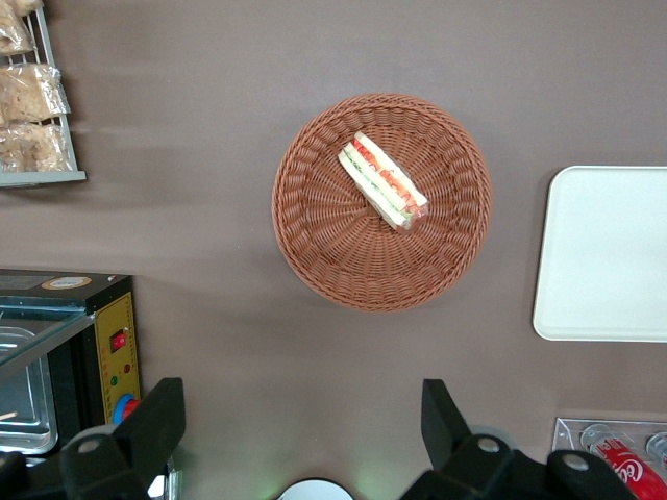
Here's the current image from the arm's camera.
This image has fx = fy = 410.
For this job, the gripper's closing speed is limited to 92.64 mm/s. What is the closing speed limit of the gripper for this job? 92.64 mm/s
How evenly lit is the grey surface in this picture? It is fairly softly lit, with gentle shadows and a brighter patch near the bottom.
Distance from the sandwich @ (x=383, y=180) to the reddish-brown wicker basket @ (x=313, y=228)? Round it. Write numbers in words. six inches
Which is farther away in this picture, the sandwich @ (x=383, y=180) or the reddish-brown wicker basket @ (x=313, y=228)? the reddish-brown wicker basket
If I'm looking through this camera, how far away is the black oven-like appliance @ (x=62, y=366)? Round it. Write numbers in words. twenty-one inches
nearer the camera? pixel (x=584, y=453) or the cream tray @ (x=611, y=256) pixel (x=584, y=453)
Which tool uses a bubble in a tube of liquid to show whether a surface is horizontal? A spirit level
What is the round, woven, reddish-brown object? It is a wicker basket.
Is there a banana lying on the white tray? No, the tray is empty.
